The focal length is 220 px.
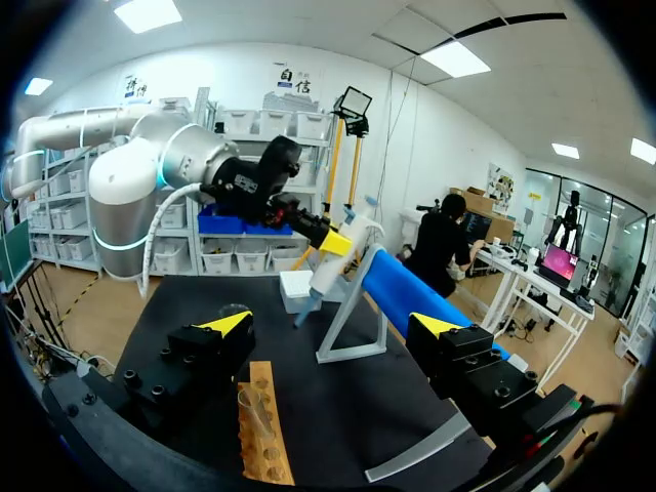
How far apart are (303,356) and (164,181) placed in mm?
427

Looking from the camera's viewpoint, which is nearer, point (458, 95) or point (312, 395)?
point (312, 395)

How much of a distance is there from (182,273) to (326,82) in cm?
249.5

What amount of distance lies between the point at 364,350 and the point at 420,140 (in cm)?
287.5

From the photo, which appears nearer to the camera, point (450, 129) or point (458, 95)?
point (458, 95)

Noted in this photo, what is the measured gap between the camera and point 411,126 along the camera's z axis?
2.442 meters

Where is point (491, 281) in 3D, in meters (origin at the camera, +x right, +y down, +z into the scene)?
(2.428, 0.626, 2.616)

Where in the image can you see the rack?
(260, 429)

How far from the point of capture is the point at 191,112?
149.9cm

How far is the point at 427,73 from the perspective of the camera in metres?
1.917

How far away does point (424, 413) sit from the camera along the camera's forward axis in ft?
0.938

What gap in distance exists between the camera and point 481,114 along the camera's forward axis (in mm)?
2542

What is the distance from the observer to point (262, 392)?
24.6cm

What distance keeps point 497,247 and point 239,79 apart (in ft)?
9.621

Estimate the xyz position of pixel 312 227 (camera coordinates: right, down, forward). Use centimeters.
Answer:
(-2.3, -1.5, 24.4)

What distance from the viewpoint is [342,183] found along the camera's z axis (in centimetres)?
241.5

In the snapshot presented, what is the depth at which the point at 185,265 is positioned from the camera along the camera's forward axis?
177.0 centimetres

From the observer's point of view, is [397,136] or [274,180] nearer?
[274,180]
